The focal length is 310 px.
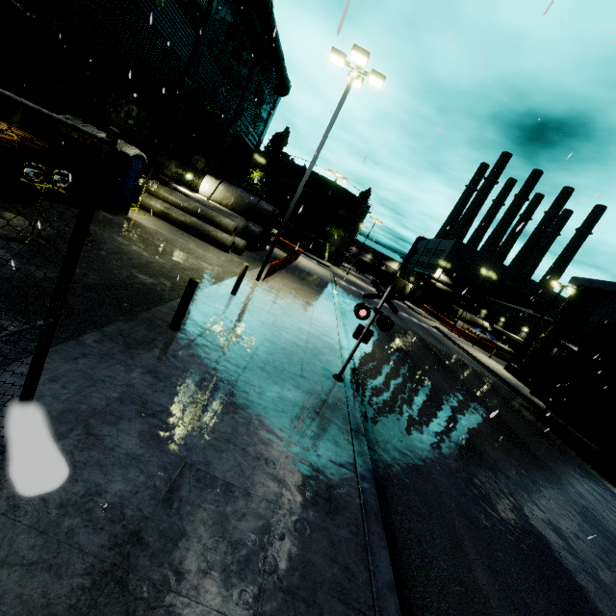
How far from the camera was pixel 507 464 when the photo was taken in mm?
9414

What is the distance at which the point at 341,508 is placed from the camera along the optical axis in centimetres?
427

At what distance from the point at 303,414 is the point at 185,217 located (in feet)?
51.1

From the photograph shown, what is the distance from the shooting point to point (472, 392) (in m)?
16.2

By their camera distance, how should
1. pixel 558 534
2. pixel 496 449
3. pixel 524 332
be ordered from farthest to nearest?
pixel 524 332, pixel 496 449, pixel 558 534

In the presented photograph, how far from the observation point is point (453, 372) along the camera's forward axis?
18.9 meters

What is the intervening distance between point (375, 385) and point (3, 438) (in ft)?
29.4

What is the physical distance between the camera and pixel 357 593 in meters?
3.30

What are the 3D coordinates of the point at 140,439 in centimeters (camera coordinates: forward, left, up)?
(374, 204, -160)

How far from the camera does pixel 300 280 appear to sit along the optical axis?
21.1 metres

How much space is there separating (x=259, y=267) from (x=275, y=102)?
2199 cm

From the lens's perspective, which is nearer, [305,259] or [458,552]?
[458,552]

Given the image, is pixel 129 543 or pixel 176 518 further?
pixel 176 518

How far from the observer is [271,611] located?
278cm

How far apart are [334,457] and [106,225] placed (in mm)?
11747

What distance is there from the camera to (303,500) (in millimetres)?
4078

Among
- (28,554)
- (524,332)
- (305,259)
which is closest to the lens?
(28,554)

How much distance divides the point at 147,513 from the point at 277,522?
1.44 m

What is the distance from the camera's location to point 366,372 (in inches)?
432

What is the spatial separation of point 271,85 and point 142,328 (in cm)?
3104

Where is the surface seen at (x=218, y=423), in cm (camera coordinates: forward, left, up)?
(464, 134, -175)

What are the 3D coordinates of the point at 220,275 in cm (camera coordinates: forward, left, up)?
(1295, 366, 136)

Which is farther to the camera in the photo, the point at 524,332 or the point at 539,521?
the point at 524,332
